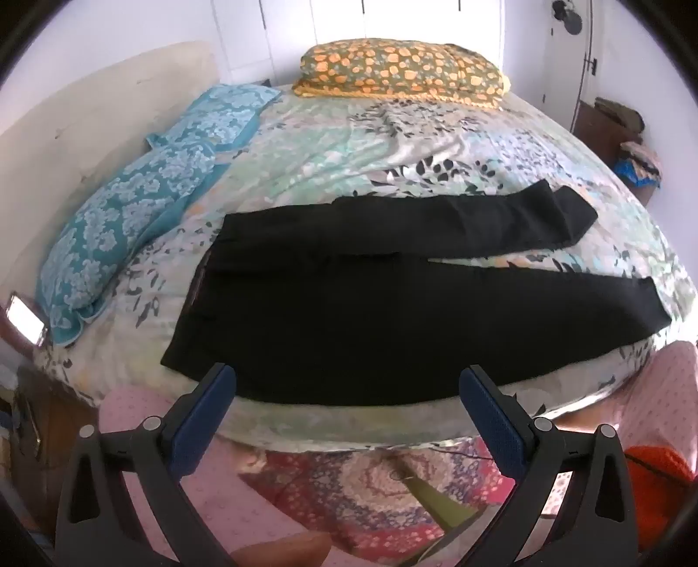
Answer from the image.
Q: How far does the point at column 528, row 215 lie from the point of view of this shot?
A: 44.4 cm
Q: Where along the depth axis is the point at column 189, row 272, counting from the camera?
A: 45.1 cm
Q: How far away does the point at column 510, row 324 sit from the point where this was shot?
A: 31.2 cm
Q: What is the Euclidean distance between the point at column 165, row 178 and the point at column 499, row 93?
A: 131.1 cm
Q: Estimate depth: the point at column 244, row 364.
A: 31.7 cm
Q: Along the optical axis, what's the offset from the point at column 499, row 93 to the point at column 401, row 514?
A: -30.1 cm
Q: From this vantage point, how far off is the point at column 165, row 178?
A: 58.1 cm
